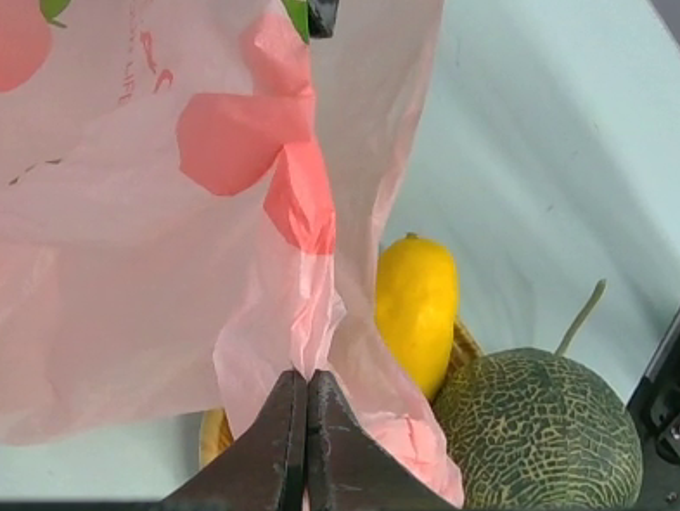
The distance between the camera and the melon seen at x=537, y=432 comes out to 35 centimetres.
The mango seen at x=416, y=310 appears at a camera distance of 38 centimetres.
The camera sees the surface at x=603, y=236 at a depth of 58 centimetres.
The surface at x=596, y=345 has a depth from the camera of 55 centimetres.
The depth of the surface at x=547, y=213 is 55 centimetres.
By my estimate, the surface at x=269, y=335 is 16 centimetres from the camera.
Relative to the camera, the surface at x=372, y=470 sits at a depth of 9 centimetres.
